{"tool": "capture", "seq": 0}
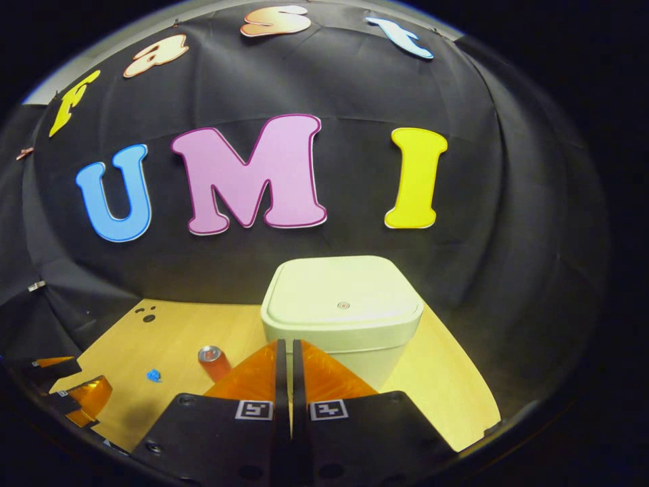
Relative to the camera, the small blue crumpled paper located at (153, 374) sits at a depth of 0.326 metres.
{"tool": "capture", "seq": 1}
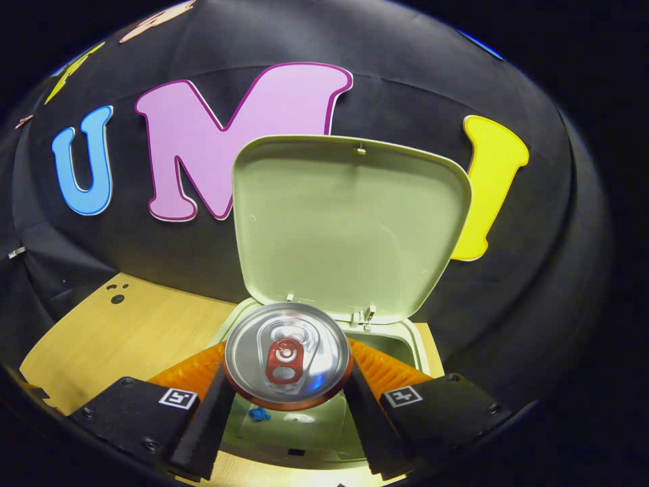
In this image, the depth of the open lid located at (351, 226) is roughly 0.172 metres.
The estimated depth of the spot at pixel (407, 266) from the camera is 0.186 metres.
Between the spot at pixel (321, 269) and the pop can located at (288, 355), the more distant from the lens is the spot at pixel (321, 269).
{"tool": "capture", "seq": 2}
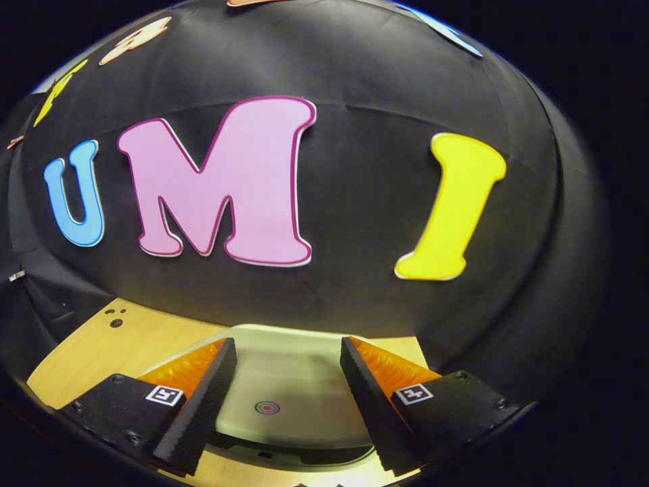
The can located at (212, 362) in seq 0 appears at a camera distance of 0.323 metres.
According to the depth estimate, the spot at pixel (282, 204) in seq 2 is 0.305 metres from the camera.
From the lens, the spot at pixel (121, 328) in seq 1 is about 0.363 metres away.
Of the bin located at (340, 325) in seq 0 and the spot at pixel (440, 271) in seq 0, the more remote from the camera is the spot at pixel (440, 271) in seq 0.
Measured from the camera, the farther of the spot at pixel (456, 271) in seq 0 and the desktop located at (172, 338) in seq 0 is the spot at pixel (456, 271) in seq 0.
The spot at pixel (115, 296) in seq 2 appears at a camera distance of 0.570 metres.
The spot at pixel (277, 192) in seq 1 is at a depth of 0.161 metres.
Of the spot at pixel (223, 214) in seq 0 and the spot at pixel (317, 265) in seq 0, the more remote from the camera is the spot at pixel (223, 214) in seq 0.
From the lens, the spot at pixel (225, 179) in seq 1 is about 0.293 metres away.
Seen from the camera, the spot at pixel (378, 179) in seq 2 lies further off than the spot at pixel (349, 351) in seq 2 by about 0.167 metres.
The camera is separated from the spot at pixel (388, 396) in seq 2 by 0.070 metres.
